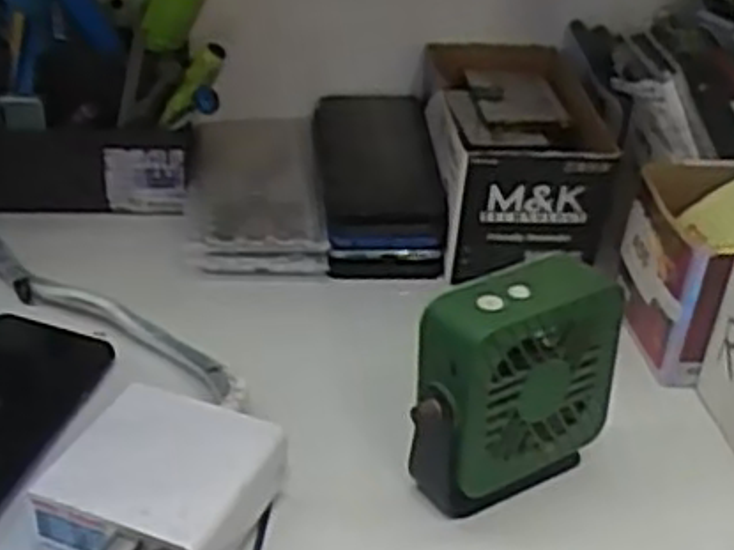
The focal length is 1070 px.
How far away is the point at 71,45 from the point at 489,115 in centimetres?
28.4

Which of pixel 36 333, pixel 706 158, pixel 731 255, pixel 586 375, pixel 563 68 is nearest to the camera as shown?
pixel 586 375

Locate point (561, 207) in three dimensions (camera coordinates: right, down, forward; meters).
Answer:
(0.118, -0.041, 0.649)

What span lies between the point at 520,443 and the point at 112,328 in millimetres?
247

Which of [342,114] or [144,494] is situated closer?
[144,494]

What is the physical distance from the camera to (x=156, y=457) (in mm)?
474

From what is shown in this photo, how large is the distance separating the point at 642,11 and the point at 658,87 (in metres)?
0.20

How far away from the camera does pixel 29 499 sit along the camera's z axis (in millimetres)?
463

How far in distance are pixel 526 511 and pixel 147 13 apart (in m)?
0.44

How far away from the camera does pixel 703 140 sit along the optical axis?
641 millimetres

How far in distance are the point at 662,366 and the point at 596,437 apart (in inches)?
3.25

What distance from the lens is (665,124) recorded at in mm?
635

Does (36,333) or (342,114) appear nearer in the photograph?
(342,114)

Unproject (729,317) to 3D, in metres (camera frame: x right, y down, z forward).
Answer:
(0.192, 0.023, 0.563)

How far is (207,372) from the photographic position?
56.4cm

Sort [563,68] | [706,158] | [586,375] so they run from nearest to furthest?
[586,375] → [706,158] → [563,68]

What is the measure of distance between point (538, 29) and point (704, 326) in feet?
1.09

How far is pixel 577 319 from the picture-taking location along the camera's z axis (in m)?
0.48

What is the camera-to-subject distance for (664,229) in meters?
0.61

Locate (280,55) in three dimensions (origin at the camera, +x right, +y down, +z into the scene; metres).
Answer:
(-0.074, -0.186, 0.916)

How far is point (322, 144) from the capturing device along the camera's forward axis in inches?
30.05

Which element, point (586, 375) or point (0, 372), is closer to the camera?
point (586, 375)

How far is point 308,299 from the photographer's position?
68.1 centimetres
